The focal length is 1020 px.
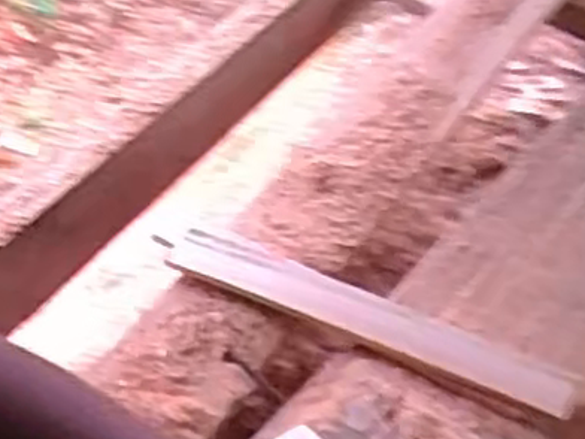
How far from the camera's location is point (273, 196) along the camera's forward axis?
0.810 metres

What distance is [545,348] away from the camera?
72.0 centimetres

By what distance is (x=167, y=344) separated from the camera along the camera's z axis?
70.6cm

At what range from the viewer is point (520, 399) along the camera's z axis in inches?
27.07

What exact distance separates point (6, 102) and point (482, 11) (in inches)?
77.01

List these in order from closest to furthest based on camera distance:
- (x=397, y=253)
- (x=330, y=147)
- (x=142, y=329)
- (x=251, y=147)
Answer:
1. (x=142, y=329)
2. (x=397, y=253)
3. (x=330, y=147)
4. (x=251, y=147)

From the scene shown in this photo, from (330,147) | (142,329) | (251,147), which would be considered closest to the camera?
(142,329)

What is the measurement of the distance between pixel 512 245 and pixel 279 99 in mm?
1264

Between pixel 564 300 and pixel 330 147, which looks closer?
pixel 564 300

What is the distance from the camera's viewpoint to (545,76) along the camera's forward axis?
1.744 meters

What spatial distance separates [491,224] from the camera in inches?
32.62

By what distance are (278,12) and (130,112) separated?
223mm

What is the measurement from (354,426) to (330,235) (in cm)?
18.9

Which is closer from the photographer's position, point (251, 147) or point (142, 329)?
point (142, 329)

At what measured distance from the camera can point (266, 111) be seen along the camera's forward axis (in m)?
2.002

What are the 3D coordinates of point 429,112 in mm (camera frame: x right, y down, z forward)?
(119, -93, 896)

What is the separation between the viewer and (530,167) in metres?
0.889

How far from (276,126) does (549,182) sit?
1.165 m

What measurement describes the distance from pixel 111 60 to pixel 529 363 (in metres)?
2.375

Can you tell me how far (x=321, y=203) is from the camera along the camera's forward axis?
0.816m

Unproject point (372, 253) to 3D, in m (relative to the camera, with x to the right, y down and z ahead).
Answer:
(0.061, 0.025, 0.782)

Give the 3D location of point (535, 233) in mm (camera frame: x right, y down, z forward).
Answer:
(195, 11, 833)

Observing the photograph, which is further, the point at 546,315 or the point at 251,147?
the point at 251,147
